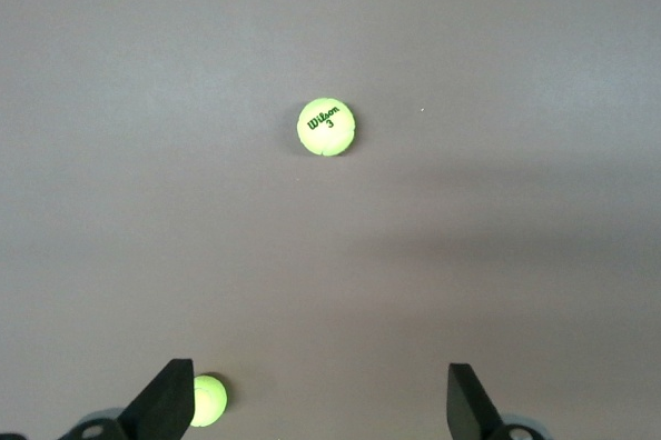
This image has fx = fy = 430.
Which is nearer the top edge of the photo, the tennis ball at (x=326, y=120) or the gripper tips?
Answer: the tennis ball at (x=326, y=120)
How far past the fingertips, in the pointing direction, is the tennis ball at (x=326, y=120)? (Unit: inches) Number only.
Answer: 13.4
